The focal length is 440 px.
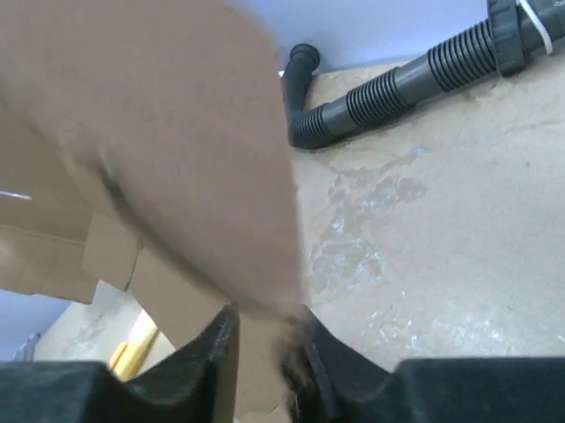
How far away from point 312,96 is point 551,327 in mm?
518

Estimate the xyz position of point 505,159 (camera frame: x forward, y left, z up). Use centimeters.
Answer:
(33.6, -17.0, 3.9)

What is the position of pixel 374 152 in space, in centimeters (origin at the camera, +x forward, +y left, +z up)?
(46.4, -9.7, 6.2)

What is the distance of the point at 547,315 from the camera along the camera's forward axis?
0.796 ft

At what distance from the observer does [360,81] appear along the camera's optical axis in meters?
0.602

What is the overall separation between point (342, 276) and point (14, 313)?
0.744m

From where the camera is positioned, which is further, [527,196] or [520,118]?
[520,118]

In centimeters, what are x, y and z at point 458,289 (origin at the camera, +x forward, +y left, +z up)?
(29.0, -11.6, -5.1)

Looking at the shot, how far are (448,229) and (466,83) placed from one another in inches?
6.53

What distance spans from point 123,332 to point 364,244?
385mm

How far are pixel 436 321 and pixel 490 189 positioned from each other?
0.111 m

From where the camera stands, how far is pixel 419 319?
29.6 cm

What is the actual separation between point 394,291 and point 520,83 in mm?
217

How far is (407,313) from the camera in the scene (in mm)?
305

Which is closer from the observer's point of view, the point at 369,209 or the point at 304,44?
the point at 369,209

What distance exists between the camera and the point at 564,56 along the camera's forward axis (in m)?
0.364

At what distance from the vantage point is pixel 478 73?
0.398 meters

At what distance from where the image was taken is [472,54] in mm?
389

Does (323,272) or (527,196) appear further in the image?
(323,272)

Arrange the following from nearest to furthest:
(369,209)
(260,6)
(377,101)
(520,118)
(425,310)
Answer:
(425,310), (520,118), (369,209), (377,101), (260,6)

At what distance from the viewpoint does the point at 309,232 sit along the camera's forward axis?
451 mm

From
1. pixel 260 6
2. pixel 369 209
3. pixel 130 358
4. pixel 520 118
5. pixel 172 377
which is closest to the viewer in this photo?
pixel 172 377

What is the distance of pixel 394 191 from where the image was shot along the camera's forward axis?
0.400 m
